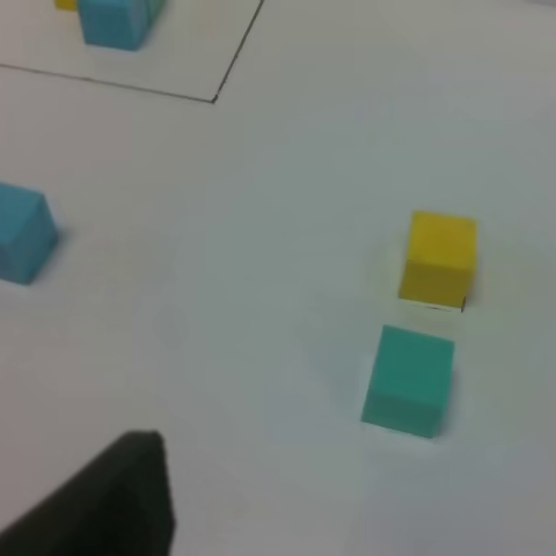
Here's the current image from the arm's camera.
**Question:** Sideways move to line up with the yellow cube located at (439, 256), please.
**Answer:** 4.8 cm right

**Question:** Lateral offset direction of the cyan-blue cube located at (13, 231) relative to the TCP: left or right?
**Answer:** Left

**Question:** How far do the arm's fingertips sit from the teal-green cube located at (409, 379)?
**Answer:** 24.0 cm

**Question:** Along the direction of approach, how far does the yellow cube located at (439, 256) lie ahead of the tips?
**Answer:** 28.3 cm

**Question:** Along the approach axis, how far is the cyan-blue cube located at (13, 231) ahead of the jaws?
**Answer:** 26.9 cm

